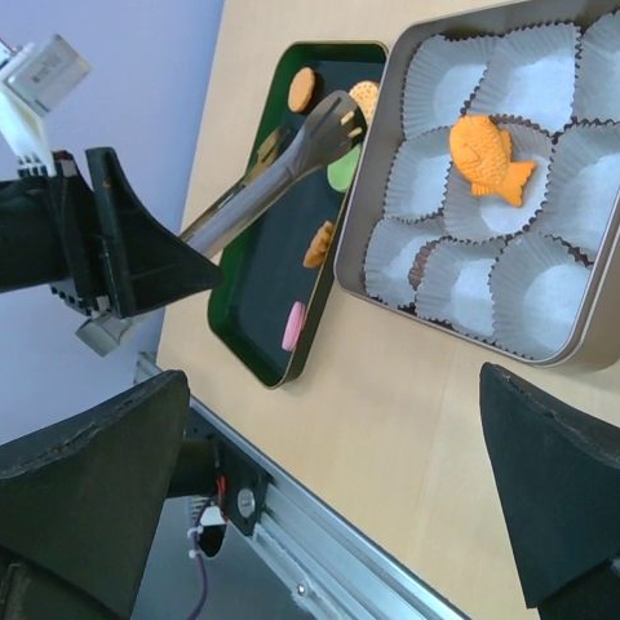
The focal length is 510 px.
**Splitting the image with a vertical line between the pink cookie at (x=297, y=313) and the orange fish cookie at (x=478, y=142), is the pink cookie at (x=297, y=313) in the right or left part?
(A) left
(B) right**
A

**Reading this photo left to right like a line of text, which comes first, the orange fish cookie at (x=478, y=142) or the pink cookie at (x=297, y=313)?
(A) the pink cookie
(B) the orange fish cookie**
A

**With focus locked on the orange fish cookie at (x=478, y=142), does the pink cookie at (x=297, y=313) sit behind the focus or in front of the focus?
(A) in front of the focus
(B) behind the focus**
B

